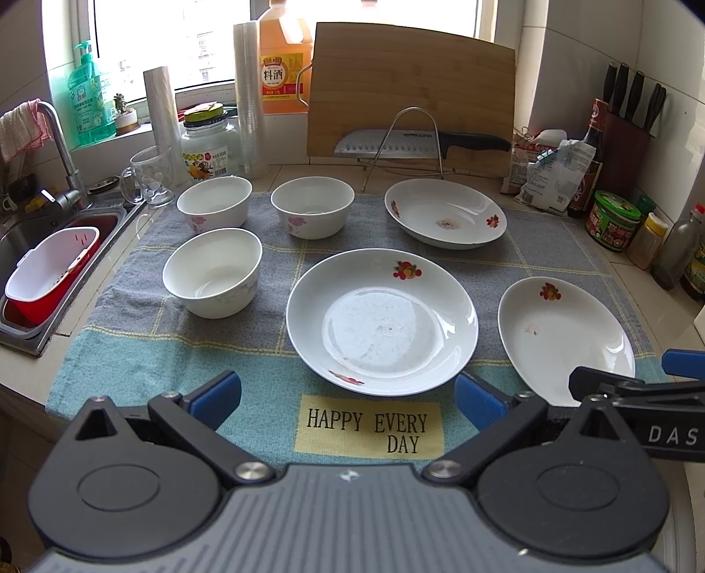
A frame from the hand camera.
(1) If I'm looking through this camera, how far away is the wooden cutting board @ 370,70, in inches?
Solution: 17.5
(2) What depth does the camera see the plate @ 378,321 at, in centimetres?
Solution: 32.8
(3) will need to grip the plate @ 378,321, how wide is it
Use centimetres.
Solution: 17.9
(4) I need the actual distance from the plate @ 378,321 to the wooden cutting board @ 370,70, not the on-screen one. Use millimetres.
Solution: 410
